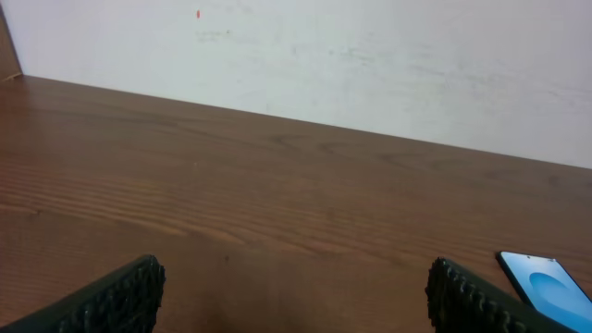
- After going 10 in forward, am I still short of the phone at pixel (546, 283)? Yes or no?
- no
- Please say whether the phone at pixel (546, 283) lies to the right of the robot's hand. Yes or no?
- yes
- The phone at pixel (546, 283): how far above or below the gripper axis, as the wrist camera sees it, in inches? A rough figure will do.
- 7 in down
